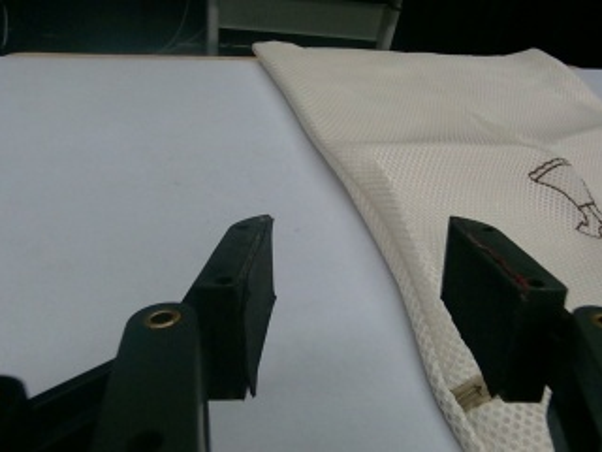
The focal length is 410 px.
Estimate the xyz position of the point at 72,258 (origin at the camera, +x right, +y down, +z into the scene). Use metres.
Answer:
(-0.113, 0.016, 0.207)

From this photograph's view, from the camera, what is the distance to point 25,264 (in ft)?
0.662

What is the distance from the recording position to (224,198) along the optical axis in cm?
25.3

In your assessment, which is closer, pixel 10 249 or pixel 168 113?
pixel 10 249

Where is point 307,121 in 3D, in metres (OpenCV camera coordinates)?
(0.006, -0.082, 0.320)

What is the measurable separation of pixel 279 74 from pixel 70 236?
23.3 centimetres

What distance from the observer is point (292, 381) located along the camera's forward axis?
177mm

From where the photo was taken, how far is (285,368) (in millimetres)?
181

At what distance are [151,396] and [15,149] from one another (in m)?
0.265

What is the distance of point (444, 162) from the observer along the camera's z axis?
0.952 feet

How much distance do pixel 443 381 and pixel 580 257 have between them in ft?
0.510

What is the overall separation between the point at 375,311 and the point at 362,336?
0.057 feet

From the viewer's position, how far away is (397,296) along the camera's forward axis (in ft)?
0.724

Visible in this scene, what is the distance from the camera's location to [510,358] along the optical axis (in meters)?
0.073

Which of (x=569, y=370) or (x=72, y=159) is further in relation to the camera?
(x=72, y=159)

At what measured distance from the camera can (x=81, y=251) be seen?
0.211 meters

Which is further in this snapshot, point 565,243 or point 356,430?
point 565,243

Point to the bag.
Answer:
(484, 140)
